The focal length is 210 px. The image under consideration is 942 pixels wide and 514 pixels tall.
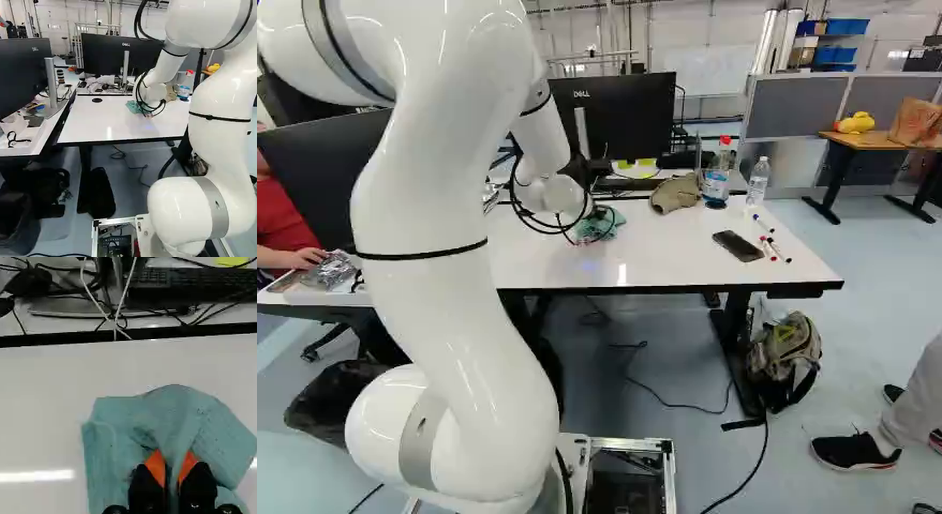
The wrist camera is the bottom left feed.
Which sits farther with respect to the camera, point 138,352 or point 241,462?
point 138,352

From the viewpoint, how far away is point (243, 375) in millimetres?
303

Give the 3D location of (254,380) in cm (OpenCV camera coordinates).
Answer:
(19.0, -1.0, 29.5)

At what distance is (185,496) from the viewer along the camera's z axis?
0.110 m

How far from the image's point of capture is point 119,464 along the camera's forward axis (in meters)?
0.175

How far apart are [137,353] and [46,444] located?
0.196 meters

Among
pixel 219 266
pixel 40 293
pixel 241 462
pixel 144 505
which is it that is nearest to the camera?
pixel 144 505

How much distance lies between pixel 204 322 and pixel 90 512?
0.363 meters

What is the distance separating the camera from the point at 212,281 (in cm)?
43.6

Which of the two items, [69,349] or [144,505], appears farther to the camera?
[69,349]

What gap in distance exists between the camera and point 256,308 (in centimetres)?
41.3

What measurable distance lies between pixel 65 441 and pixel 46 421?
44 mm

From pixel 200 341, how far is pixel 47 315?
303 millimetres

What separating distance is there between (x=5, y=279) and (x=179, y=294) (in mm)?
377

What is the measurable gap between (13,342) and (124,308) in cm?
20.9

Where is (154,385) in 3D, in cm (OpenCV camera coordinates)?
(3.8, 0.0, 31.3)

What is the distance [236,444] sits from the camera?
0.171 metres

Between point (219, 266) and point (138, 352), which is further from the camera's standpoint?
point (219, 266)

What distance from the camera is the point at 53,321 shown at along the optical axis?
458 millimetres

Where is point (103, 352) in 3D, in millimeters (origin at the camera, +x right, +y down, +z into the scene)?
(-38, -54, 382)

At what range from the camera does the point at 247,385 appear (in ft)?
0.951

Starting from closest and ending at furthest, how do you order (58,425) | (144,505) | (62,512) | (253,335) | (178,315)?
(144,505) < (62,512) < (58,425) < (253,335) < (178,315)

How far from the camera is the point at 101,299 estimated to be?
1.523ft
